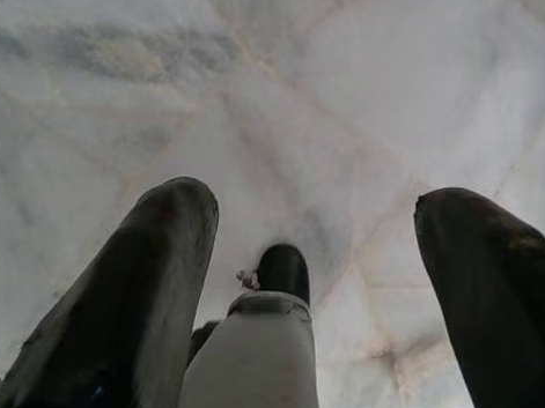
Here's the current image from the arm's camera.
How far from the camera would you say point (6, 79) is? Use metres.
Point (6, 79) sits about 0.696 metres away.
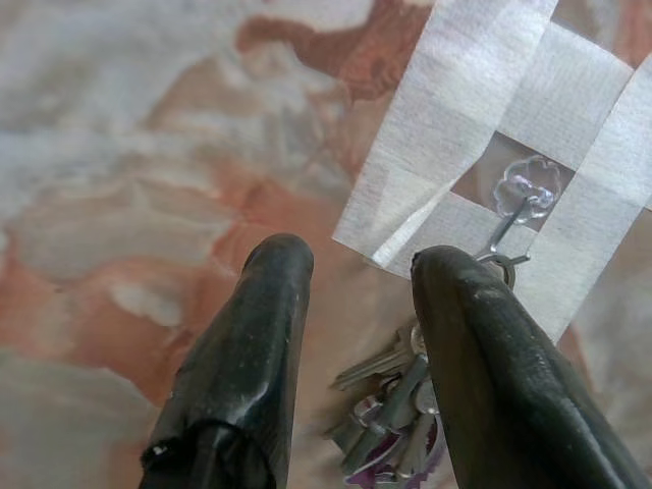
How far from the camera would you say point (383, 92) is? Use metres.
Point (383, 92) sits about 0.129 metres away.
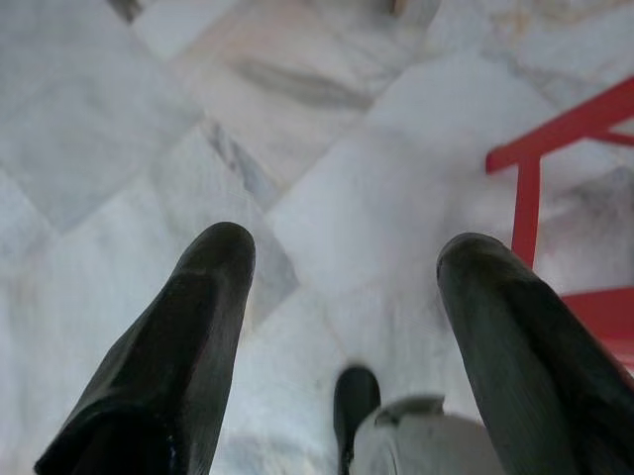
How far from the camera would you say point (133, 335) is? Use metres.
Point (133, 335) sits about 0.062 metres away.
